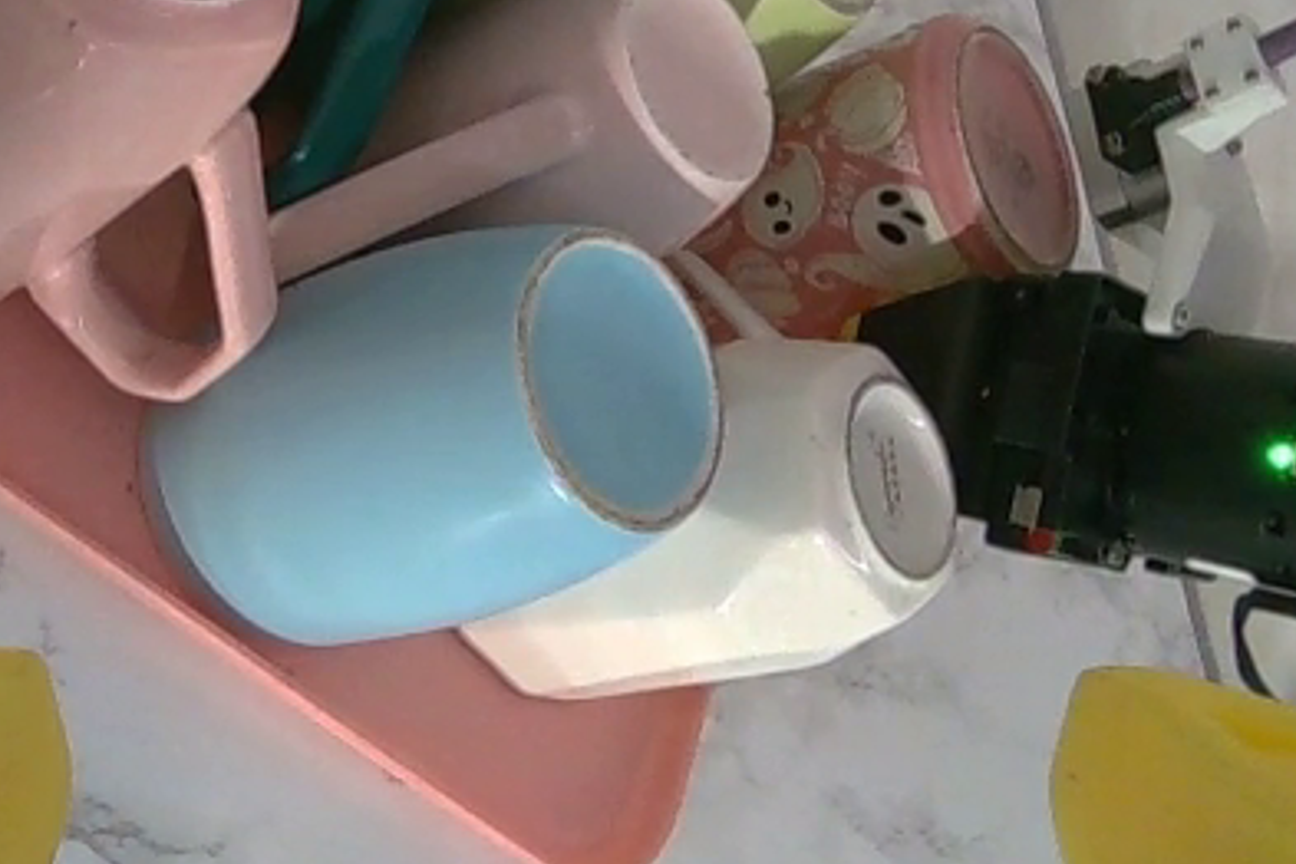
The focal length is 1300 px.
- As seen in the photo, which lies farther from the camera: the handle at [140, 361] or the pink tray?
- the pink tray
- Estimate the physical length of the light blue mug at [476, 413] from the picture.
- roughly 12.1cm
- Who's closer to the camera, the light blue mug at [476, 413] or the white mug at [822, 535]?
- the light blue mug
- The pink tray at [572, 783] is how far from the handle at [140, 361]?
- roughly 16.6cm
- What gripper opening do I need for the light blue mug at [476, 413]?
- roughly 7.2cm
